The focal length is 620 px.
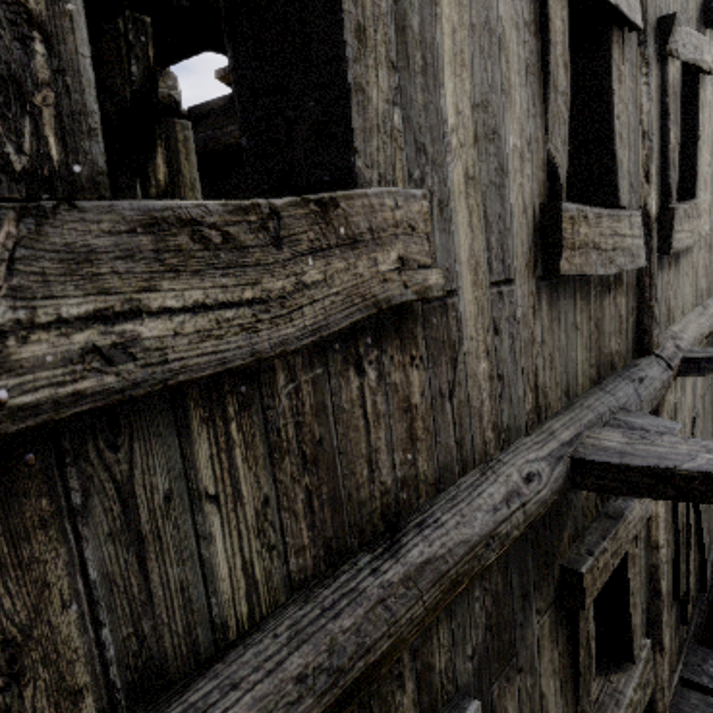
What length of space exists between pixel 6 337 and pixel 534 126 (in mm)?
2319

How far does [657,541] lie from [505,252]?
9.59ft

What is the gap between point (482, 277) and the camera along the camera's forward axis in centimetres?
219

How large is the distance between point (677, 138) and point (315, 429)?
13.3 ft

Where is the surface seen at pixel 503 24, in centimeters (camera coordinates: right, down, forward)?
(52, -118, 236)

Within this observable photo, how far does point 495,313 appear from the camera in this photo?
7.48ft

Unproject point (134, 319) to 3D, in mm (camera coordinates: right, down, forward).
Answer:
(-354, -56, 963)

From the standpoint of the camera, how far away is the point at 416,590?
5.06 ft

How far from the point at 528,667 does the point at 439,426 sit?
1.34 meters

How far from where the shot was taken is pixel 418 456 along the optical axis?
6.03 ft

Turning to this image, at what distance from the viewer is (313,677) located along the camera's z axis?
1.21 m

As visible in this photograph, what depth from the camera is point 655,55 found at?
4.15 metres

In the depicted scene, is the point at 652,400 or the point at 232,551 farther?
the point at 652,400

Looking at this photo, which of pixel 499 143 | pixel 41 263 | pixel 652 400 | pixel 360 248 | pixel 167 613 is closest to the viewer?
pixel 41 263

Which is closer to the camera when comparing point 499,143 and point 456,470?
point 456,470

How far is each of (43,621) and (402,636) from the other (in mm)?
878

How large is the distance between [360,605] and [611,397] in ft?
7.25

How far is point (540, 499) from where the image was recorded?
2243 mm

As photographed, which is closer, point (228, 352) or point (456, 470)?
point (228, 352)

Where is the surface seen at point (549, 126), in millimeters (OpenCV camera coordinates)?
(783, -934, 2693)

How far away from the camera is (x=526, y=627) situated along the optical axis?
2542 millimetres

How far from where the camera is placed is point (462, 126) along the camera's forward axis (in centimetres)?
210

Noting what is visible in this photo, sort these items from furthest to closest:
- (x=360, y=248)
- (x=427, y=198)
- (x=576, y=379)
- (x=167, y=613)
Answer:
(x=576, y=379)
(x=427, y=198)
(x=360, y=248)
(x=167, y=613)
